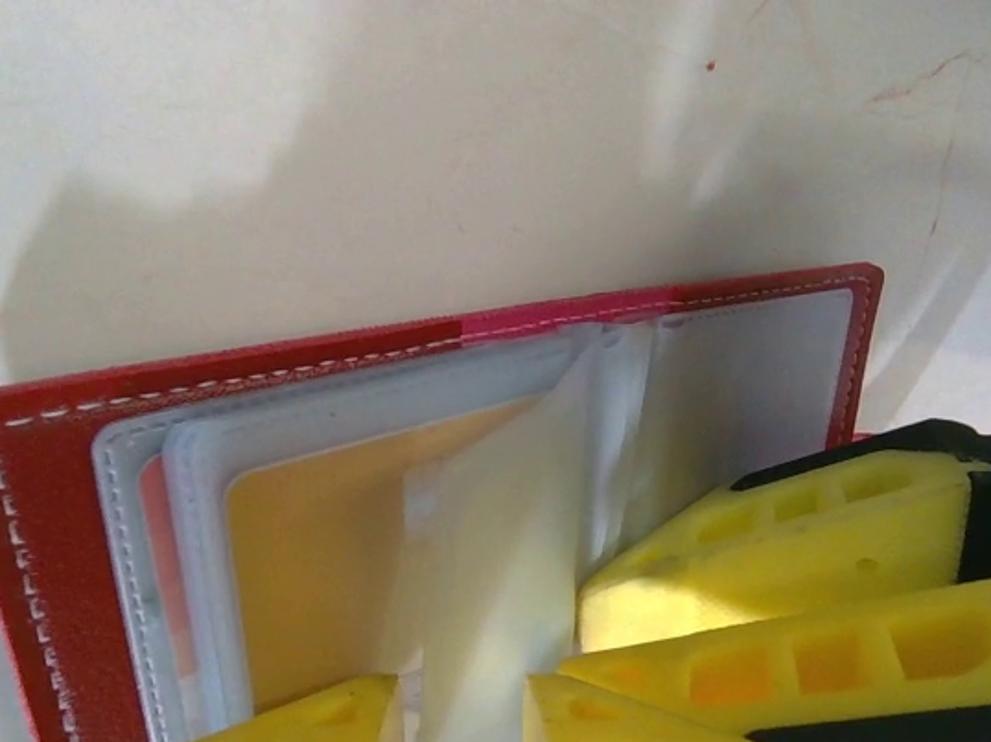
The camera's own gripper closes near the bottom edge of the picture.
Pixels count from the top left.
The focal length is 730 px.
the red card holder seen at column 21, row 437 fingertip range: 6 cm.
